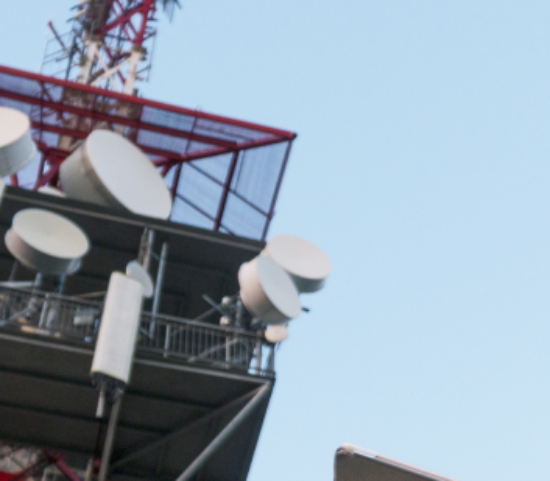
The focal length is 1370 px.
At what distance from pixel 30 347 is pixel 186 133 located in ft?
20.6

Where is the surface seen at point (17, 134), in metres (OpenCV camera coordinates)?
(-3.89, -1.60, 21.49)

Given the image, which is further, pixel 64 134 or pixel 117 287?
pixel 64 134

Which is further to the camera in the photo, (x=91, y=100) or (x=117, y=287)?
(x=91, y=100)

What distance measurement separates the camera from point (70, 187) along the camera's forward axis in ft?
74.1

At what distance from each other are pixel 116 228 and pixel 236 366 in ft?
12.0

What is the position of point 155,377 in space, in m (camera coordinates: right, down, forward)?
(-1.70, 1.96, 19.64)

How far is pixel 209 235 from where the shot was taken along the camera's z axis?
22.4 metres

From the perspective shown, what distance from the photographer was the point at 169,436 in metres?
20.4

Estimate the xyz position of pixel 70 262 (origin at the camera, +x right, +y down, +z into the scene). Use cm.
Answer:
(-293, 33, 2015)

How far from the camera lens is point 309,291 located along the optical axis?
71.0ft

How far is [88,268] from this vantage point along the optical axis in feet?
74.2

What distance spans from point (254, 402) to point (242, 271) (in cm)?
216

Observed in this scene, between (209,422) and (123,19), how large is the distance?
12946 mm

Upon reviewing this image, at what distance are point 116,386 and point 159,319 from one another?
6.05 feet

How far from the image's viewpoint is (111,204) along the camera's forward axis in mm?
22051

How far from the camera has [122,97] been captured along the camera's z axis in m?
24.1

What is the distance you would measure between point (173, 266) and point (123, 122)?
306cm

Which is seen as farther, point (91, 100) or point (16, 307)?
point (91, 100)

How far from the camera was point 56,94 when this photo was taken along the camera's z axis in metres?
24.6

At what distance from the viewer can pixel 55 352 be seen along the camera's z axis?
63.1 ft
